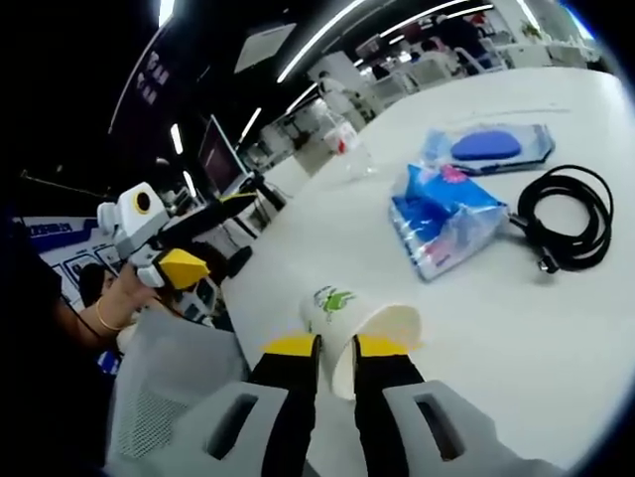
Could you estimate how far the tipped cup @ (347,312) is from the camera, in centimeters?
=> It's 12 centimeters away.
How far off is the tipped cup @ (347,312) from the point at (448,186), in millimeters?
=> That's roughly 188 millimeters.
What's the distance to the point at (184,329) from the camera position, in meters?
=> That's 0.24 meters.
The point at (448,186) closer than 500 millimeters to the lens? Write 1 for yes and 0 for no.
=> 1
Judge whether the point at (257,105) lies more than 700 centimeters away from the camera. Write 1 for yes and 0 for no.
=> 0
